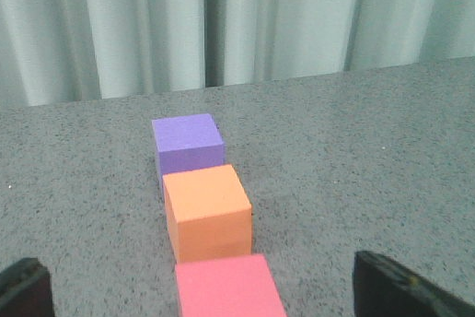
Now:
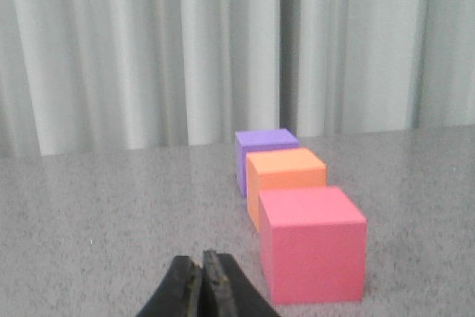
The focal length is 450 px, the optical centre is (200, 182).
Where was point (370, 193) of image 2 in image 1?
[297, 192]
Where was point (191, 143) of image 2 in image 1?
[104, 96]
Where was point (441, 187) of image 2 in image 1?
[368, 182]
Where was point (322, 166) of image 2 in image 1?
[247, 204]
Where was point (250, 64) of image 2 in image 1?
[170, 2]
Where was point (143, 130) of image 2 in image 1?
[44, 82]
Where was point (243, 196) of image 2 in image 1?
[163, 200]
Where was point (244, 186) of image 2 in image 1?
[163, 190]
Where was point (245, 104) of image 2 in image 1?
[165, 47]
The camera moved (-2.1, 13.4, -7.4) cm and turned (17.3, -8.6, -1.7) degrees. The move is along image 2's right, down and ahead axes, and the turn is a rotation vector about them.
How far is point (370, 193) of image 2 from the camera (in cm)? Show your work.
In image 1: (297, 192)
Lens distortion: small
With the camera's turn undone = (297, 192) rotated by (-17.3, 8.6, 1.7) degrees = (376, 342)
Shift in y = 342 - 193 = 149 px
Pixels from centre = 342 - 182 = 160 px
Depth = (focal length * move down - pixels from centre * move ahead) / shift = (450 * 13.4 - 160 * (-7.4)) / 149 = (6030 - (-1184)) / 149 = 7214 / 149 = 48.4 cm
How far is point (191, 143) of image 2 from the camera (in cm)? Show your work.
In image 1: (104, 96)
Lens distortion: small
With the camera's turn undone = (104, 96) rotated by (-17.3, 8.6, 1.7) degrees = (175, 232)
Shift in y = 232 - 143 = 89 px
Pixels from centre = 232 - 182 = 50 px
Depth = (focal length * move down - pixels from centre * move ahead) / shift = (450 * 13.4 - 50 * (-7.4)) / 89 = (6030 - (-370)) / 89 = 6400 / 89 = 71.9 cm
